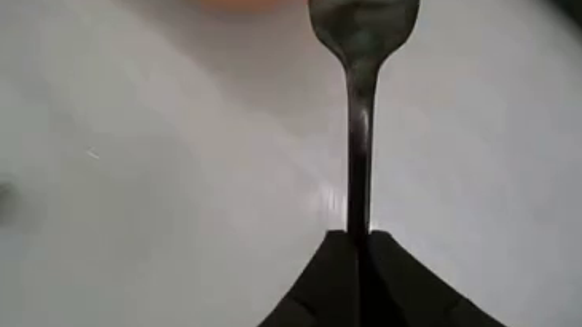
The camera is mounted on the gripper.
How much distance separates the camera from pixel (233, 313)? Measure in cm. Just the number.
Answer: 27.6
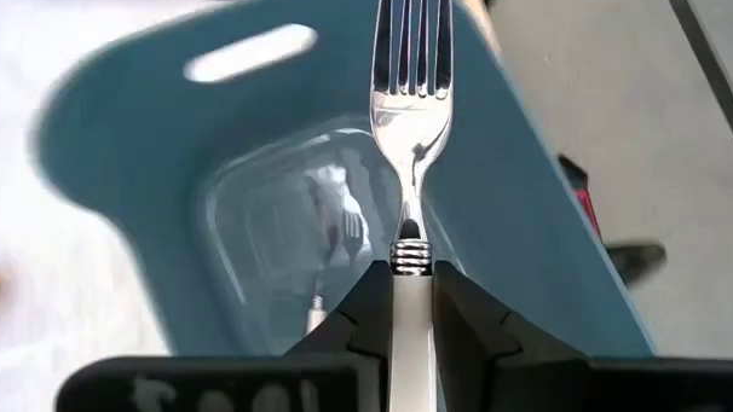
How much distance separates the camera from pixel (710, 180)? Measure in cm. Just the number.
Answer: 105.2
